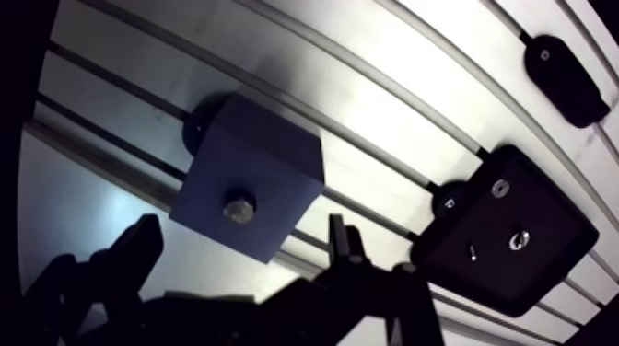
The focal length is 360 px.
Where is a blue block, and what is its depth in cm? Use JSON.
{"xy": [259, 155], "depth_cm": 19.8}
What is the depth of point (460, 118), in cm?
25.7
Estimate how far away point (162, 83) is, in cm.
24.3
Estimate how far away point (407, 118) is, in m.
0.259
